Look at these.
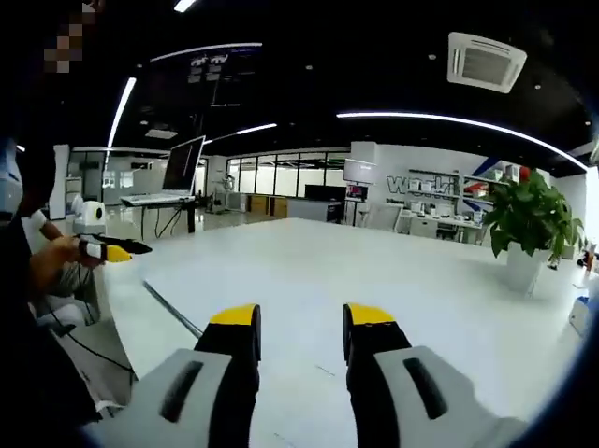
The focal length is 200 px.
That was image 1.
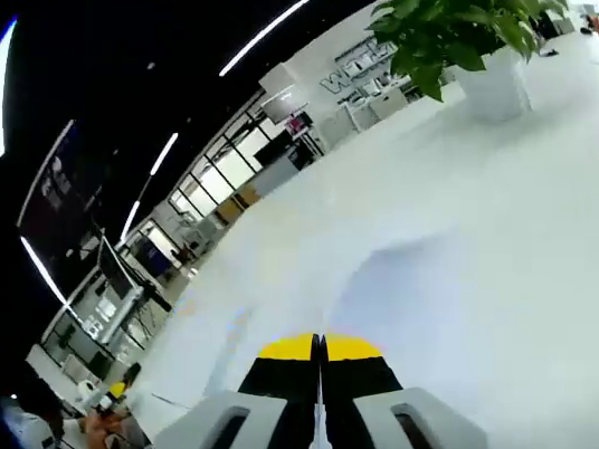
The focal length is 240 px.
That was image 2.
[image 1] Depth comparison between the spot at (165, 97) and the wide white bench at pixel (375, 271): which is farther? spot at (165, 97)
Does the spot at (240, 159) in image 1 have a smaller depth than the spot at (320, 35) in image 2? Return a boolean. False
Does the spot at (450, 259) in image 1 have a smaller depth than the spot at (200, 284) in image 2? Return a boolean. True
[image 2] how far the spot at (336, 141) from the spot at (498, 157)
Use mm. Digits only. 1941
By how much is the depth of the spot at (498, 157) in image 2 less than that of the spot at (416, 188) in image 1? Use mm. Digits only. 4000
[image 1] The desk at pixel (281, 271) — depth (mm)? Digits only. 446
